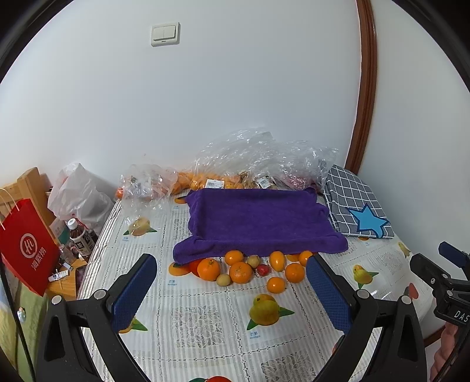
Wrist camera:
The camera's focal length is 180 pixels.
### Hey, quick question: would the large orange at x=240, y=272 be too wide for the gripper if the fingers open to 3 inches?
no

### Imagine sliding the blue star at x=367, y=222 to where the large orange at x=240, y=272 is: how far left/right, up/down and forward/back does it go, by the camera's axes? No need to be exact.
16 inches to the left, 2 inches down and 5 inches back

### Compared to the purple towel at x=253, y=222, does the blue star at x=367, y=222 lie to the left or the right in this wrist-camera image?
right

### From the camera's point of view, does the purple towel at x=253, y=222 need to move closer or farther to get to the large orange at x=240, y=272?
closer

